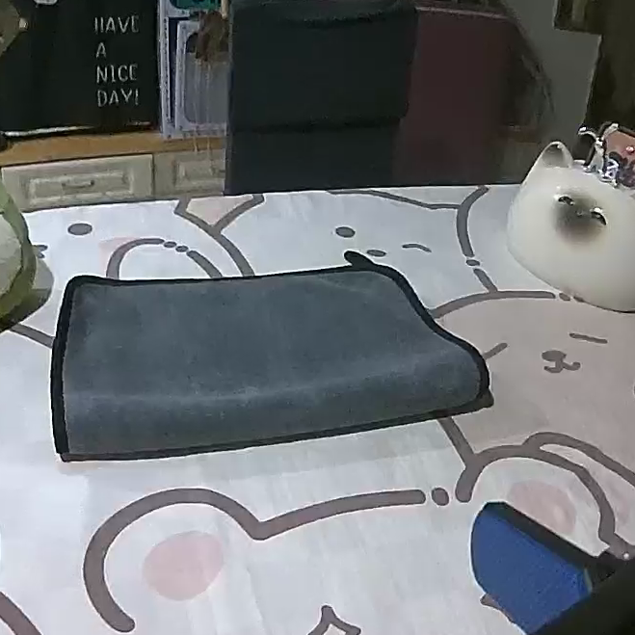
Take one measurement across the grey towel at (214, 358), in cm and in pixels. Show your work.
Physical size: about 30.2 cm
Edges: (51, 372), (460, 338)
Size in pixels = sqrt((460 - 51)^2 + (372 - 338)^2) = 410 px
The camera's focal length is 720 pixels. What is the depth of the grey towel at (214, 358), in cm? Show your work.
Distance from the camera = focal length * physical size / size in pixels = 720 * 30.2 / 410 = 53.0 cm
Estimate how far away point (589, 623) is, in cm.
7.4
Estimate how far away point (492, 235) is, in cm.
71.9
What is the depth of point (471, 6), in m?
2.029
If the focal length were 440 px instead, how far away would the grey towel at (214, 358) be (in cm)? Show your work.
Distance from the camera = focal length * physical size / size in pixels = 440 * 30.2 / 410 = 32.4 cm
